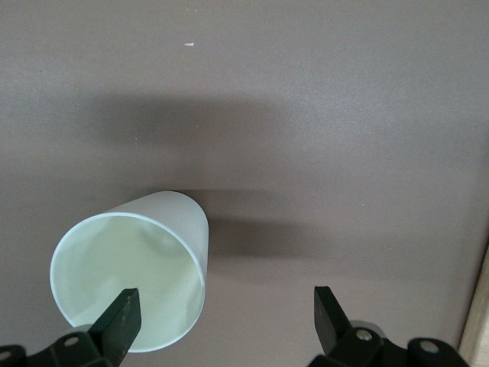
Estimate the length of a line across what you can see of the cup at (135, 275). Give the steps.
Physical size ~ 7.3 cm
Endpoints: (113, 208), (160, 348)
Size in the image = sqrt((160 - 113)**2 + (348 - 208)**2) = 148 px
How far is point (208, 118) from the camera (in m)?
0.202
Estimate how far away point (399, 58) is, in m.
0.190
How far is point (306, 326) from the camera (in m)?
0.236
